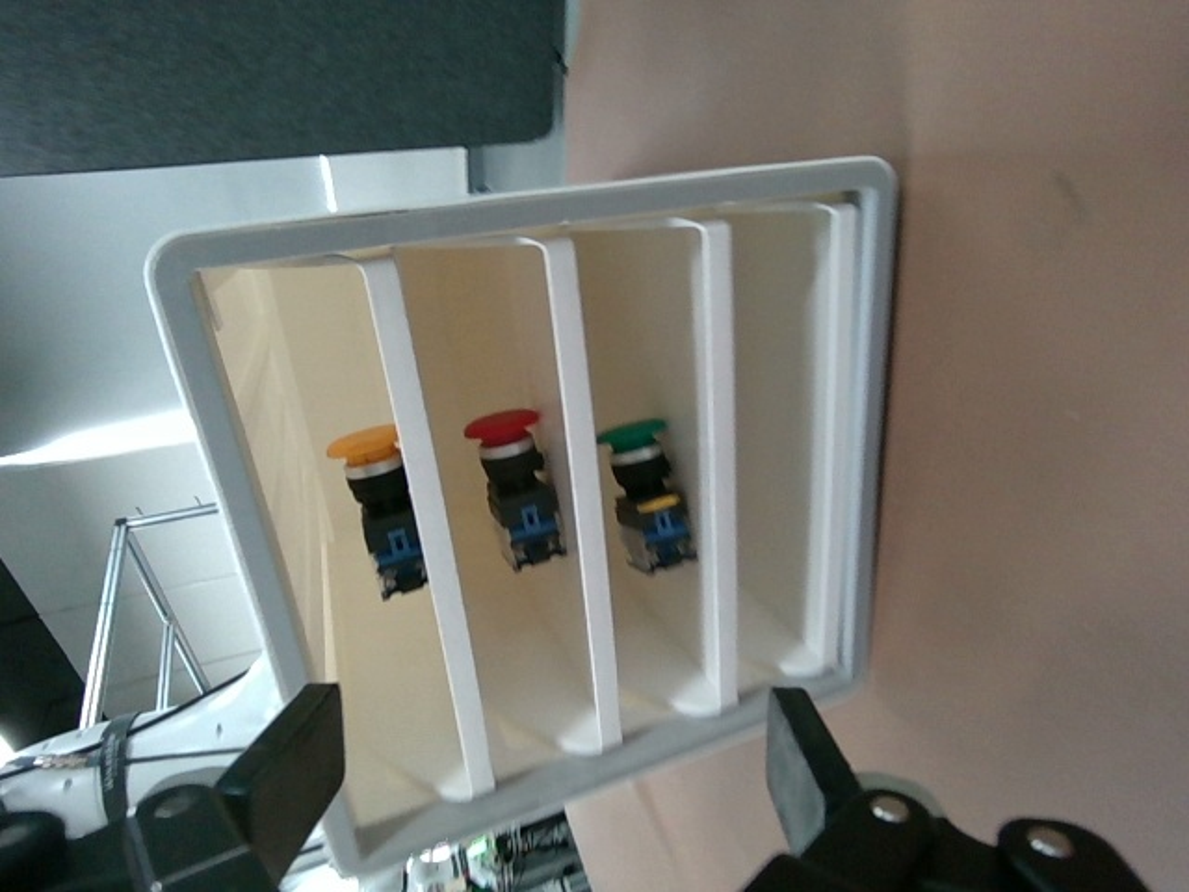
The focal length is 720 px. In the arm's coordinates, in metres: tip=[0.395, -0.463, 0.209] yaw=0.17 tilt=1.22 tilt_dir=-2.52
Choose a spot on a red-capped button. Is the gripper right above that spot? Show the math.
Red-capped button: pixel (506, 487)
Spot straight below the gripper: (1174, 514)
Error right in the image ~ -0.198 m
Error up in the image ~ -0.058 m, ignoring height (the point only appears above the landing spot because of the viewpoint)
Image right, in the arm's axes = (cos(yaw), sin(yaw)) = (cos(0.17), sin(0.17)) = (0.986, 0.169)
Image up, in the arm's axes = (-sin(yaw), cos(yaw)) = (-0.169, 0.986)
Move = error right * image right + error up * image up = -0.198 * (0.986, 0.169) + (-0.058) * (-0.169, 0.986) = (-0.185, -0.091) m
Goal = tip + move = (0.395, -0.463) + (-0.185, -0.091) = (0.210, -0.554) m
Length of the move = sqrt((-0.185)**2 + (-0.091)**2) = 0.206 m
Lined up (within 0.02 m)? 0.206 >= 0.02, so no
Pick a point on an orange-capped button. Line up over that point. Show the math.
Orange-capped button: pixel (372, 498)
Spot straight below the gripper: (1174, 514)
Error right in the image ~ -0.190 m
Error up in the image ~ -0.044 m, ignoring height (the point only appears above the landing spot because of the viewpoint)
Image right, in the arm's axes = (cos(yaw), sin(yaw)) = (cos(0.17), sin(0.17)) = (0.986, 0.169)
Image up, in the arm's axes = (-sin(yaw), cos(yaw)) = (-0.169, 0.986)
Move = error right * image right + error up * image up = -0.190 * (0.986, 0.169) + (-0.044) * (-0.169, 0.986) = (-0.180, -0.075) m
Goal = tip + move = (0.395, -0.463) + (-0.180, -0.075) = (0.215, -0.538) m
Length of the move = sqrt((-0.180)**2 + (-0.075)**2) = 0.195 m
Lined up to begin with (within 0.02 m)? 0.195 >= 0.02, so no
